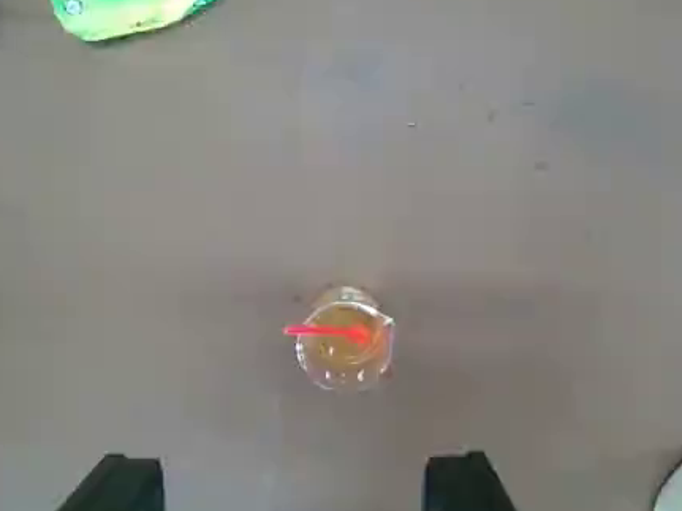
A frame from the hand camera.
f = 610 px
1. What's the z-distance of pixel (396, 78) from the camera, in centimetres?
56.2
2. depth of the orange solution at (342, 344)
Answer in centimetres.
57.7
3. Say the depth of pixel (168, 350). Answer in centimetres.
60.5
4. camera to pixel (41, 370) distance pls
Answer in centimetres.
61.3
